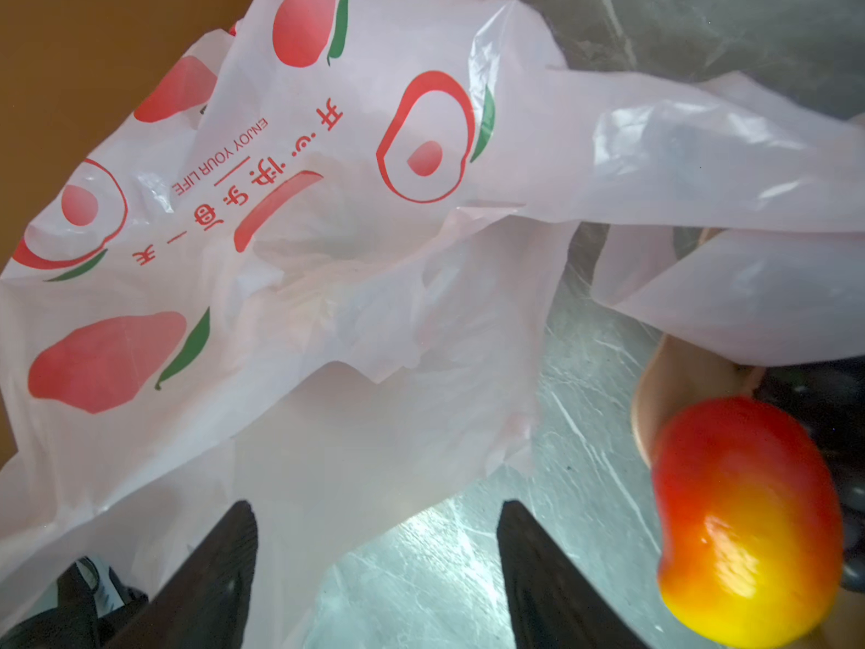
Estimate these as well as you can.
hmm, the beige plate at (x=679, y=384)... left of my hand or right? right
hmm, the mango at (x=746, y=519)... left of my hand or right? right
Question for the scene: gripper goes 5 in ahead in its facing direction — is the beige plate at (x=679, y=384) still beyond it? No
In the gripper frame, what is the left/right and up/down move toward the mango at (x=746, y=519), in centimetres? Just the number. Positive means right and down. [12.0, 2.5]
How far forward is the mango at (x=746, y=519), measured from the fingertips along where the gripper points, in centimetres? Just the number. 2.0
